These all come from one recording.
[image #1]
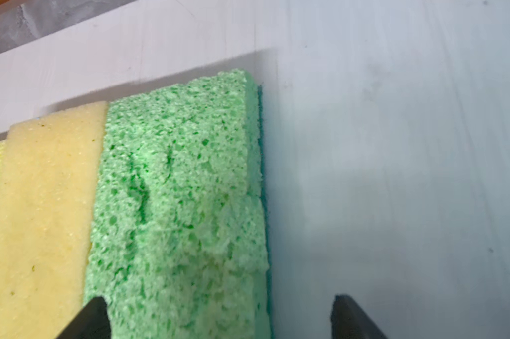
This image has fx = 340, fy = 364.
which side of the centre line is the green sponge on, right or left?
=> Left
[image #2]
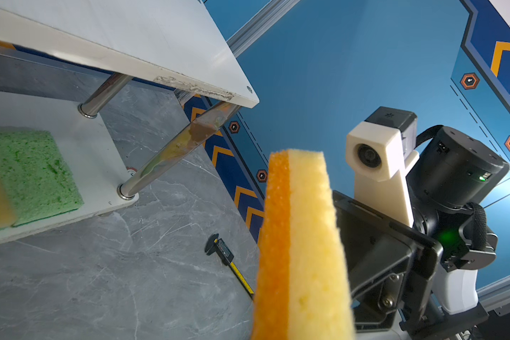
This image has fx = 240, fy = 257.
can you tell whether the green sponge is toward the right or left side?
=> Left
